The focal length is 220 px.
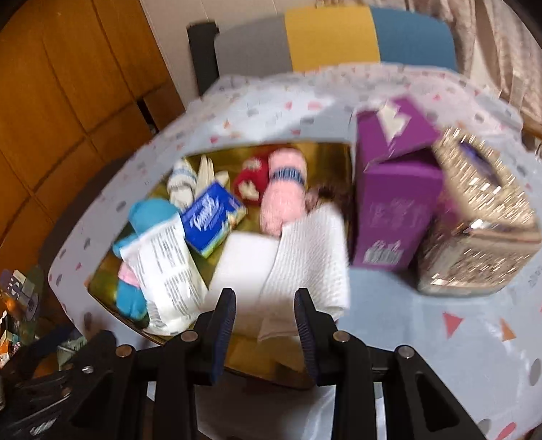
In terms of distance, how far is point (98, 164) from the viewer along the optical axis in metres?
0.834

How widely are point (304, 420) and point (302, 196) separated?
0.216m

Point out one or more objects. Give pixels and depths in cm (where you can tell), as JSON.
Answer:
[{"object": "glittery gold tissue holder", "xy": [482, 218]}, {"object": "purple carton", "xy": [395, 200], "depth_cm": 13.6}]

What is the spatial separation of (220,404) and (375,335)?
15.0 cm

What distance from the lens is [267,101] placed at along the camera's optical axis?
53.8 cm

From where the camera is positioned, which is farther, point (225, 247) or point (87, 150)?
point (87, 150)

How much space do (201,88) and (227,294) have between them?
1.302m

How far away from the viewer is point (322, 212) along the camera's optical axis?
188mm

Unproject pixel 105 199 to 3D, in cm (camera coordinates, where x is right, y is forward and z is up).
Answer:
(-46.1, 49.3, 6.6)

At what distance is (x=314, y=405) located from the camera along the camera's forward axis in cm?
12.7

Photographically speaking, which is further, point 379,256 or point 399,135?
point 379,256

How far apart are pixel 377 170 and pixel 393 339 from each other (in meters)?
0.141

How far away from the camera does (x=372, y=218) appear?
0.154 metres

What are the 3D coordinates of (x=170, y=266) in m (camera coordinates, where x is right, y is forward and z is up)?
(-0.098, 0.197, -0.044)

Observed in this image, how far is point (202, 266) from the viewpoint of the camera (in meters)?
0.248

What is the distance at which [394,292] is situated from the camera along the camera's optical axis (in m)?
0.180

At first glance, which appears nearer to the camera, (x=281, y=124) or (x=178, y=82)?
(x=281, y=124)

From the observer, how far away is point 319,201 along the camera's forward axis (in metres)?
0.238
